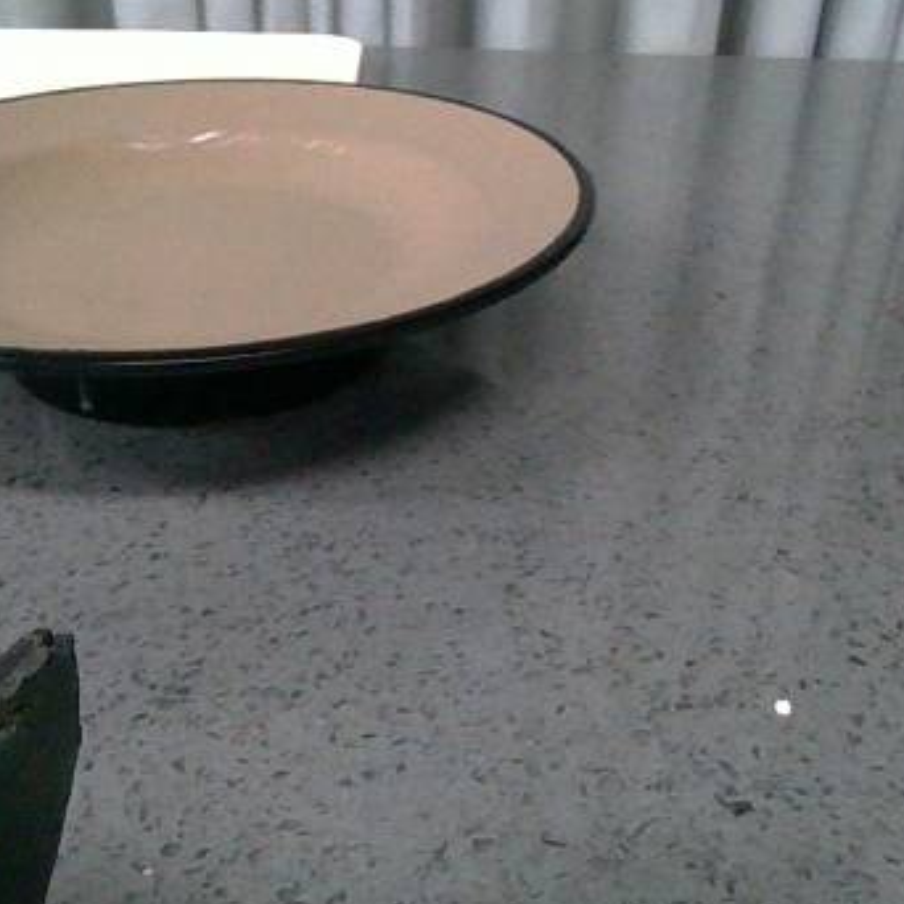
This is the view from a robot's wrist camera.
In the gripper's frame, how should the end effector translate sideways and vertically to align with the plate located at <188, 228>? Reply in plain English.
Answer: You'd move 77 mm left and 46 mm down.
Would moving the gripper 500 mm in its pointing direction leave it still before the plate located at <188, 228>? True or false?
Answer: false
